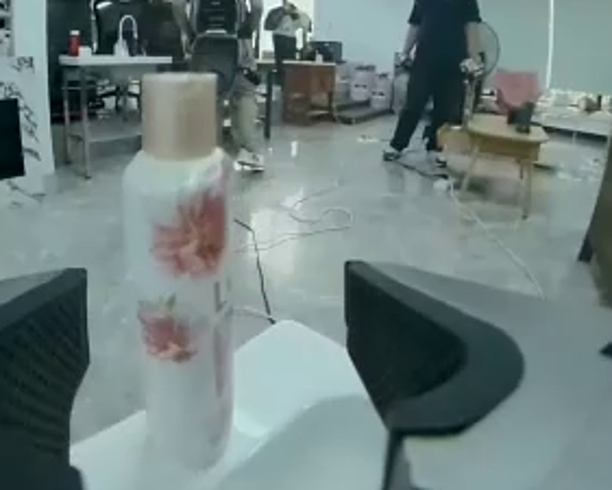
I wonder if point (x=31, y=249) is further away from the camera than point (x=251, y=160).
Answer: no
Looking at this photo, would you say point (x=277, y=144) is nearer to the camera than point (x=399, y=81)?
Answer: yes
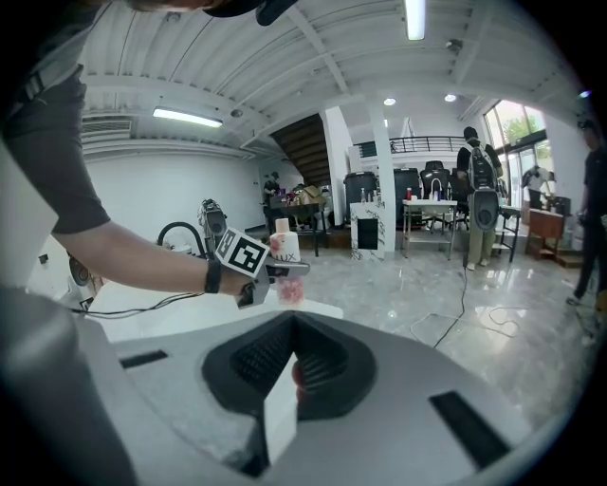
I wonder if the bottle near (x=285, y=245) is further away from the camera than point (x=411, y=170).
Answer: no
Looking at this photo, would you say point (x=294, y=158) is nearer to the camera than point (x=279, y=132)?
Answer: no
